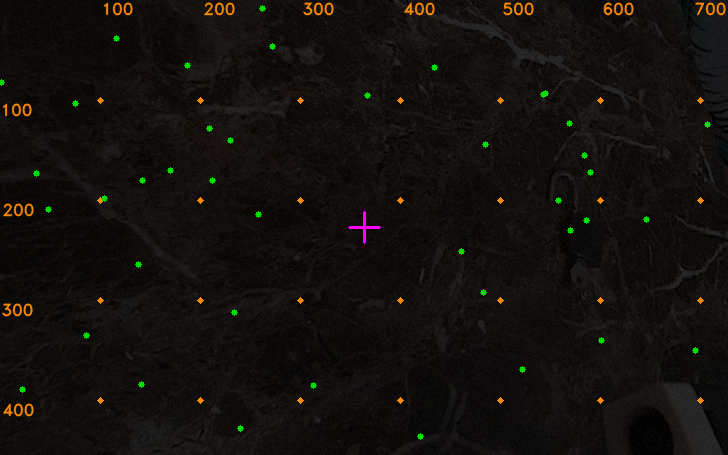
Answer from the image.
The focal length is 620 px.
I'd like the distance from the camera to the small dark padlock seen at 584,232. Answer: 42.8 cm
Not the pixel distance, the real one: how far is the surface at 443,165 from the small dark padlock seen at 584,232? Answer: 12.4 cm
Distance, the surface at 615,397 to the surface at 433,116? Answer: 22.4 cm
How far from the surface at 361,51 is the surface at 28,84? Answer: 15.9 cm
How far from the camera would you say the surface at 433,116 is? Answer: 38.7 cm
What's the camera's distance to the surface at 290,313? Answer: 32.0 cm
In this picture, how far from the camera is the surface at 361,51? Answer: 37.0 cm
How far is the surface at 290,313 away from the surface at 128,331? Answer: 6.6 cm
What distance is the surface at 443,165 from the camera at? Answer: 38.4 cm
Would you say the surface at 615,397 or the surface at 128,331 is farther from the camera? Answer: the surface at 615,397
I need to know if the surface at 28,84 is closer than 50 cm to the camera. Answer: yep
